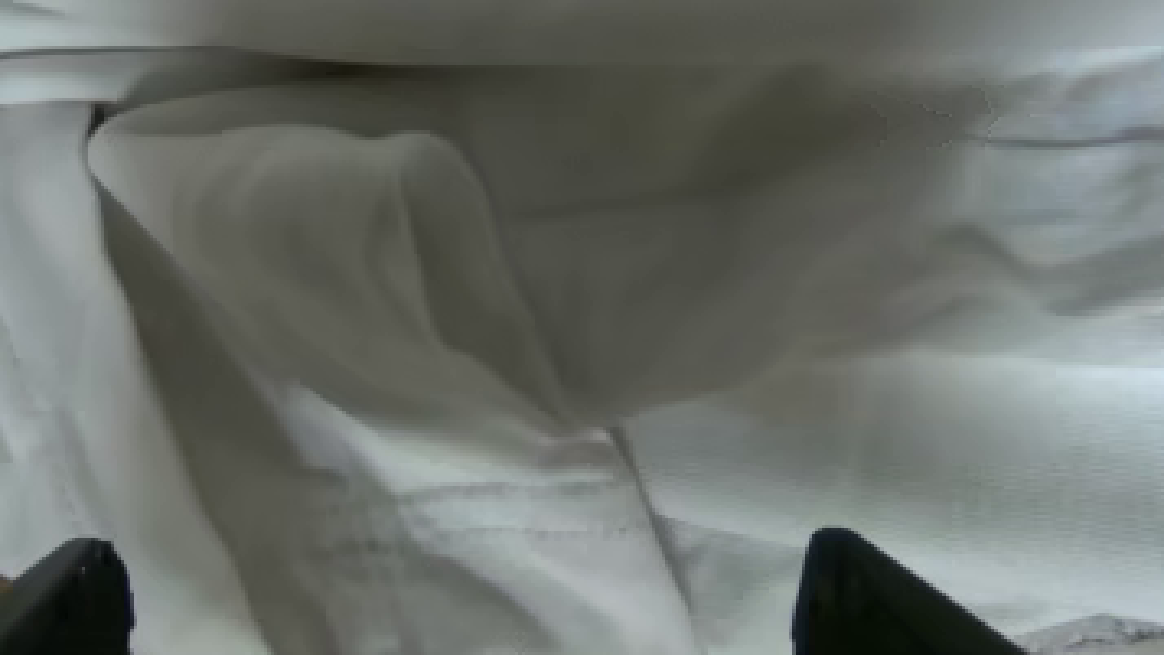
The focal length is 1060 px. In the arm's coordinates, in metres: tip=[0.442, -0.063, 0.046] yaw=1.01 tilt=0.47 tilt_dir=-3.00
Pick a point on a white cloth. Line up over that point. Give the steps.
White cloth: at (595, 105)
Where the gripper would land: (503, 489)
Gap right in the image: about 0.006 m
Gap up in the image: about 0.044 m
Image right, in the arm's axes = (cos(yaw), sin(yaw)) = (cos(1.01), sin(1.01)) = (0.532, 0.847)
Image up, in the arm's axes = (-sin(yaw), cos(yaw)) = (-0.847, 0.532)
Move = gap right * image right + gap up * image up = 0.006 * (0.532, 0.847) + 0.044 * (-0.847, 0.532) = (-0.034, 0.028) m
Goal = tip + move = (0.442, -0.063) + (-0.034, 0.028) = (0.408, -0.035) m
Length of the move = sqrt((-0.034)^2 + 0.028^2) = 0.044 m
Lined up already (within 0.02 m)? 0.044 >= 0.02, so no
